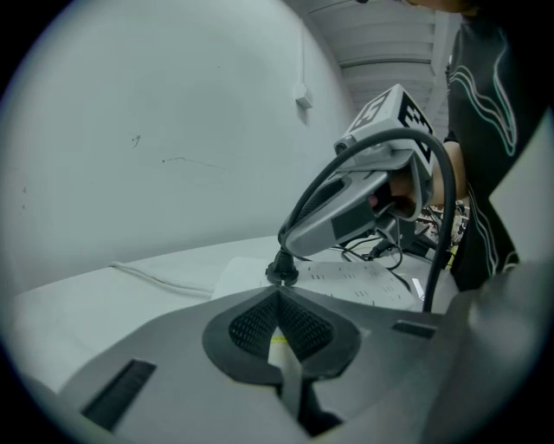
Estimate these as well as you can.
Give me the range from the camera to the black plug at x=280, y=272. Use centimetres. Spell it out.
Thirteen centimetres

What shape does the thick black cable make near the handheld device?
It bends into a tall arch over the device.

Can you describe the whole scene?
A fisheye view looks over a gripper with dark, textured fingers toward a white surface beside a pale wall. A person in a dark shirt with light wavy lines stands at the right, holding a grey and white handheld device with black-and-white square markers on it. A thick black cable arches over the device, and more cables lie on the surface behind it.

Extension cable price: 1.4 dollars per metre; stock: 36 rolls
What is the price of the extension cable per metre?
The extension cable costs 1.4 dollars per metre.

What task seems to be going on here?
Someone seems to be using handheld grippers to handle a black plug on a cable at a white power strip or board.

